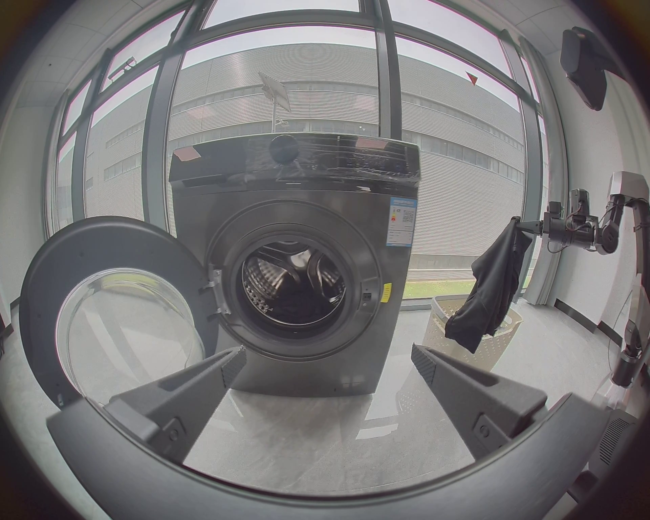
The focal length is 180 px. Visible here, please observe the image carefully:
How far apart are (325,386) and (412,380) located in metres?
0.40

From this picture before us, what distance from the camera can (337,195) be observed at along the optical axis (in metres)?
0.35

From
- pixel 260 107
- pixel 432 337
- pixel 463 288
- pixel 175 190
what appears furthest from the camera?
pixel 463 288

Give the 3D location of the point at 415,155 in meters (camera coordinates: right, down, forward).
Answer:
(0.200, -0.230, 0.326)

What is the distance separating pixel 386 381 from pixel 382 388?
43 millimetres

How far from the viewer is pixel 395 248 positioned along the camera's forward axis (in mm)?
390

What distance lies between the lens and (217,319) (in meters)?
0.39

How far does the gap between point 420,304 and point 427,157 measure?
3.226ft

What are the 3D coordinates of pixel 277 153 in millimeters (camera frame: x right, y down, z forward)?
(-96, -213, 314)

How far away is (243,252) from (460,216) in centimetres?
130.8

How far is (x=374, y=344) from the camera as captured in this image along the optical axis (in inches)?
18.90

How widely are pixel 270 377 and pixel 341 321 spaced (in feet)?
1.10

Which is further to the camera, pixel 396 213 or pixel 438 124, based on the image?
pixel 438 124

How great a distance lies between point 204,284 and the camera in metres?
0.35

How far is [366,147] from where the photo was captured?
321mm

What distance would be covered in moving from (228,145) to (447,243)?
51.39 inches

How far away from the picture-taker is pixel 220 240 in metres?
0.37

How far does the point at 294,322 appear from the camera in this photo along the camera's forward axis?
1.779 ft

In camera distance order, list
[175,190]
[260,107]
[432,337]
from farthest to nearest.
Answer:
[260,107], [432,337], [175,190]

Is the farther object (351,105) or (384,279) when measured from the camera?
(351,105)

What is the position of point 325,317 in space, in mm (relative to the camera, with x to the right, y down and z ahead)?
(2, 176, 527)

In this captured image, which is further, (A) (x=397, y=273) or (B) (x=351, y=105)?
(B) (x=351, y=105)

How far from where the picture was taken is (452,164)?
895 mm
